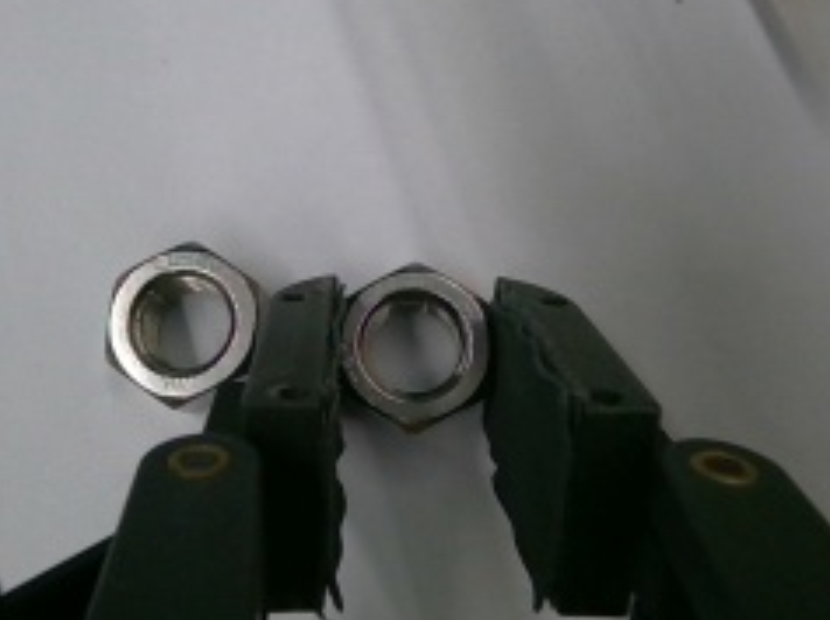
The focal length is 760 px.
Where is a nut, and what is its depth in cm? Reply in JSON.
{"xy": [187, 271], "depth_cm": 10.9}
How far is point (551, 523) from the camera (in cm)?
7.3
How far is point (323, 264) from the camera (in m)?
0.119
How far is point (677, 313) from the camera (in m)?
0.114
